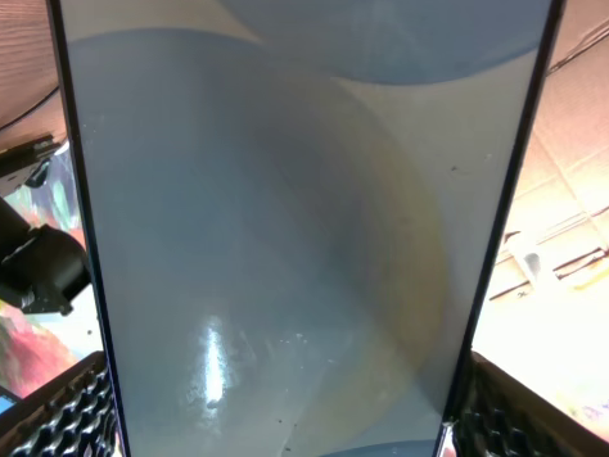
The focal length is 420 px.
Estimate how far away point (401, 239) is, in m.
0.078
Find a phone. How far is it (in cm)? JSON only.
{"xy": [301, 123], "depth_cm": 7.1}
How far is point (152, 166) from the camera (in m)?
0.073
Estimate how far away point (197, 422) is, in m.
0.093
